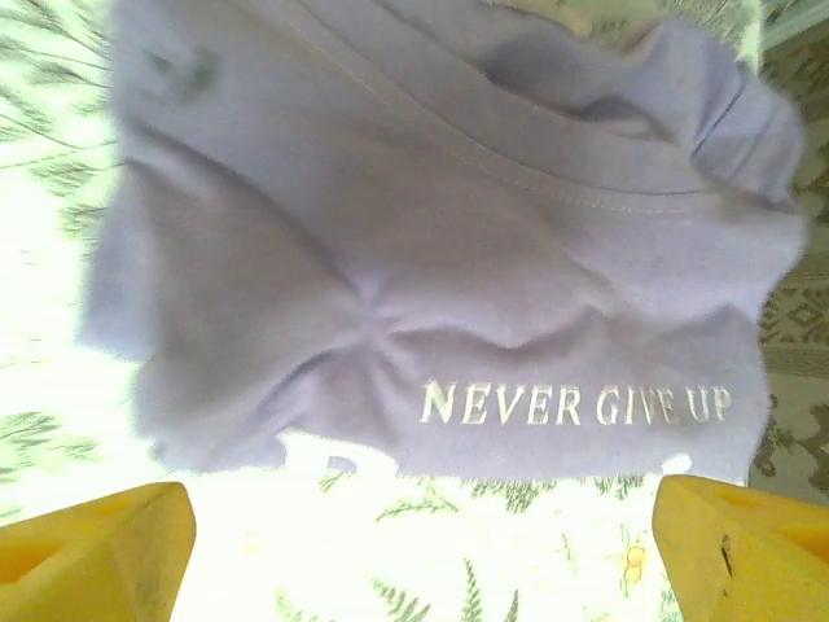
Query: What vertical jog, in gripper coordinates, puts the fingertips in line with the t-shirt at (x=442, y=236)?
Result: up: 28 millimetres
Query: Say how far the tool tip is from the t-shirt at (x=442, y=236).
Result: 81 millimetres
